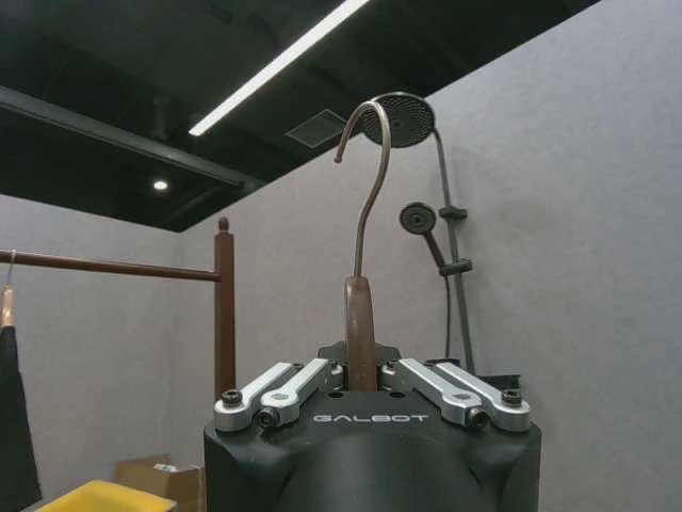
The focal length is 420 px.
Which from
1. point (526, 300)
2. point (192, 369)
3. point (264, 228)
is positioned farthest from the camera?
point (192, 369)

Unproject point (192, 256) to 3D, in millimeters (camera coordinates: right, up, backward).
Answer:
(-1023, 14, -2951)

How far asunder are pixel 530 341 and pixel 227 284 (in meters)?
0.875

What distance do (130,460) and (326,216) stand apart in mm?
1864

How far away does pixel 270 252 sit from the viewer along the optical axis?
2168 millimetres

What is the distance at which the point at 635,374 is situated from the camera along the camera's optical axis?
103.3cm

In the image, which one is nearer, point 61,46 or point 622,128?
point 622,128

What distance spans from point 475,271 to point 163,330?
2.126 m

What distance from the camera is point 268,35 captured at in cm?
320.5

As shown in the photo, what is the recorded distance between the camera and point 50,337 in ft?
7.449

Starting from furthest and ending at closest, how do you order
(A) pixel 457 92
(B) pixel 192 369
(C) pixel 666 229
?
(B) pixel 192 369 → (A) pixel 457 92 → (C) pixel 666 229

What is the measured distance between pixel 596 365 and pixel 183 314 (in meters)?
2.466

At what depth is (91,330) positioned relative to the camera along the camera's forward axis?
2417 mm

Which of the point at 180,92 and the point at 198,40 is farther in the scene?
the point at 180,92

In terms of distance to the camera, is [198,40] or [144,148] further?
[144,148]

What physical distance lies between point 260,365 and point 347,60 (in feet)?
9.391

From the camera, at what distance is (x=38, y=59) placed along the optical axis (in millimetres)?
3522

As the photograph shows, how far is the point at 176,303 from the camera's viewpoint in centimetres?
282.4

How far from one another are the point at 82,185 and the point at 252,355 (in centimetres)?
363.1

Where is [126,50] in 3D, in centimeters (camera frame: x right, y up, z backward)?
(-170.5, 168.3, -334.8)

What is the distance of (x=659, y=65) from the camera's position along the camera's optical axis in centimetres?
110.7

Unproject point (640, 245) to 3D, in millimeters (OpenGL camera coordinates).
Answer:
(785, 33, -1070)

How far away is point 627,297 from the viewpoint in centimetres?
107.1
